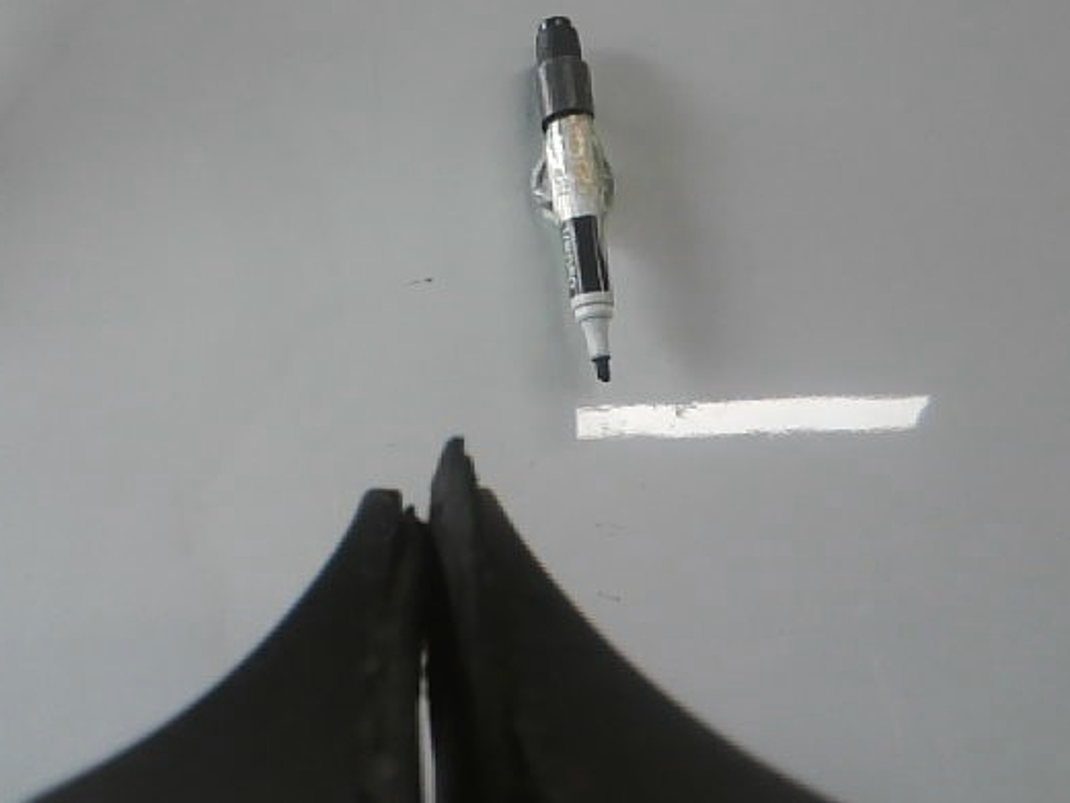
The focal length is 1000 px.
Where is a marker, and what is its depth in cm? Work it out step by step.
Pixel: (569, 179)
Opposite edges: (537, 199), (610, 199)
Size in the image = 610 - 537 = 73 px
Actual size ≈ 2.8 cm
Distance = focal length × actual size / size in the image = 1000 × 2.8 / 73 = 38.4 cm
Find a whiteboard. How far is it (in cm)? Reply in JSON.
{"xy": [196, 251], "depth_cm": 39.1}
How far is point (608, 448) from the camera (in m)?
0.36
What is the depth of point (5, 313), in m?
0.39
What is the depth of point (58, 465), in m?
0.38
